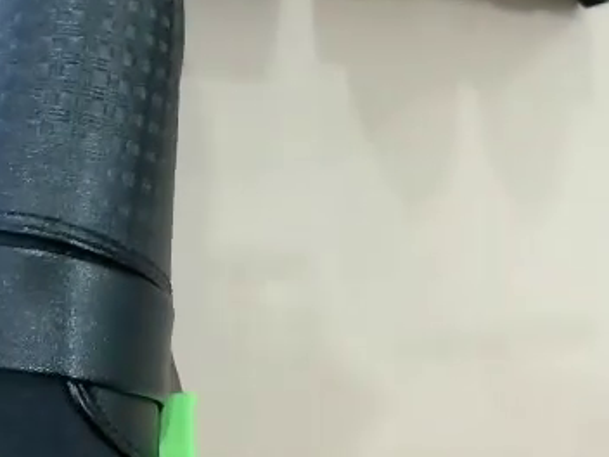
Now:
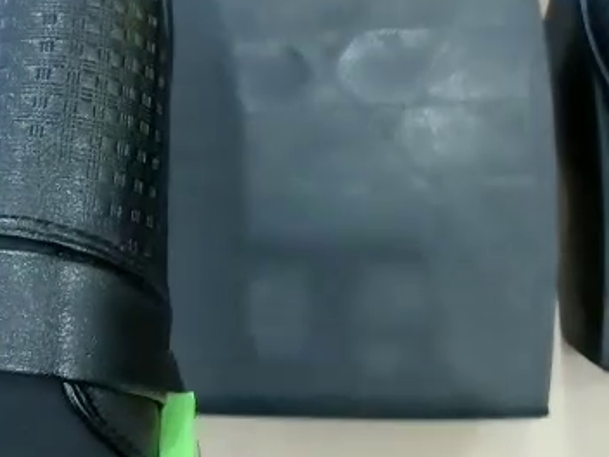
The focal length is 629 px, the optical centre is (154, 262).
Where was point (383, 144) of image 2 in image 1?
out of view
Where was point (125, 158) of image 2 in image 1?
moved
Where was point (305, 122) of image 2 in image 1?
out of view
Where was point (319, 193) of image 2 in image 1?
out of view
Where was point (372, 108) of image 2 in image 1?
out of view
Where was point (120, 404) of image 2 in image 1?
on the gripper
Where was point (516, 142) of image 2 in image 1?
out of view
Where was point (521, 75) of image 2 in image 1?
out of view
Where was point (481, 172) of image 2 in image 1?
out of view
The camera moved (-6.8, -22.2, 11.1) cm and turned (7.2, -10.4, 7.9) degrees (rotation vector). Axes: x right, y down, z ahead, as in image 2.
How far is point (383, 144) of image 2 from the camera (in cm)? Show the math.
Match in image 1: out of view, so can't triangulate
Estimated depth ~ 26.3 cm
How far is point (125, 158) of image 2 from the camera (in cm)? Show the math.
Match in image 1: it moved, so can't triangulate
Estimated depth ~ 11.5 cm
